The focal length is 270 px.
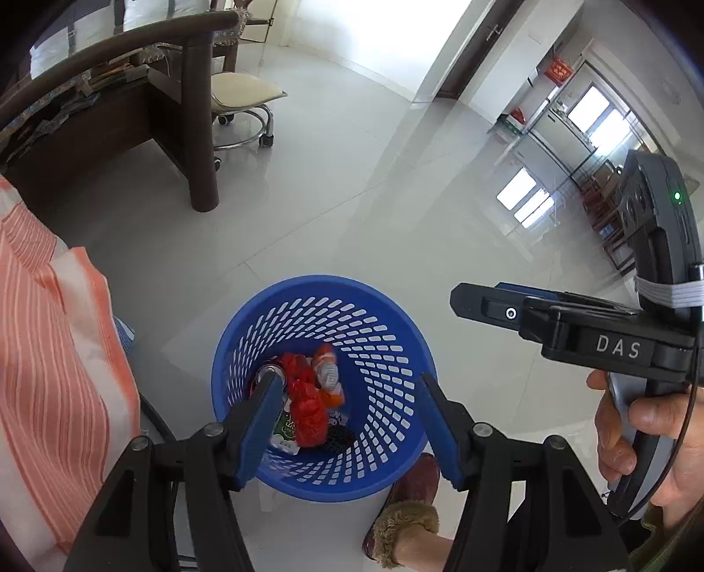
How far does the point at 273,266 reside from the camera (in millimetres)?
581

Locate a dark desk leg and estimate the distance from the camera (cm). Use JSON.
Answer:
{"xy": [200, 132], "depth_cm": 40.2}

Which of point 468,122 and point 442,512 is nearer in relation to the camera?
point 442,512

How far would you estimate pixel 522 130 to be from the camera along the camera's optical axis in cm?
246.7

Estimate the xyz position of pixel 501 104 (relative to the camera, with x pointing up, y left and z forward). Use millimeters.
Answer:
(2124, -1649, 1928)

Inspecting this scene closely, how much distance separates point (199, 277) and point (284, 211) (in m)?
0.282

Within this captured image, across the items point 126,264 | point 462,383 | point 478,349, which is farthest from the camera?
point 478,349

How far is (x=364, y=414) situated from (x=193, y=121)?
0.636 m

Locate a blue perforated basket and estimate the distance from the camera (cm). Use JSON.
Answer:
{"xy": [326, 282], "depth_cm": 30.8}

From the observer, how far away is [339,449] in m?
0.387

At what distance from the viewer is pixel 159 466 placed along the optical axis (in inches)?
2.26

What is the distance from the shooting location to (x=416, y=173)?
38.47 inches

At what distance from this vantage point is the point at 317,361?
1.447ft

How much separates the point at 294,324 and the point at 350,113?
117.5cm

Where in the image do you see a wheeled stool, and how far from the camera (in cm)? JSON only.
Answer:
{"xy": [242, 97], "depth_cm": 51.3}

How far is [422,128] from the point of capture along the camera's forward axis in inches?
50.05

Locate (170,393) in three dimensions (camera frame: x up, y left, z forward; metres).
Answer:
(-0.163, 0.324, 0.398)

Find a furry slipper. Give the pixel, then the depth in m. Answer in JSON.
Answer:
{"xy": [405, 519], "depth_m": 0.342}

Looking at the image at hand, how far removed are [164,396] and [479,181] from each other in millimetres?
1542

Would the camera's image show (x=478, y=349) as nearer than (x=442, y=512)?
No

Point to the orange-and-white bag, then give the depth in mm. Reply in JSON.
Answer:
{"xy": [328, 374], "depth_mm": 426}

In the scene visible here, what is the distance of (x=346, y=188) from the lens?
0.781 meters

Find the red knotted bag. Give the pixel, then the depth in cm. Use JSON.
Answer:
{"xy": [308, 409], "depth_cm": 38.3}
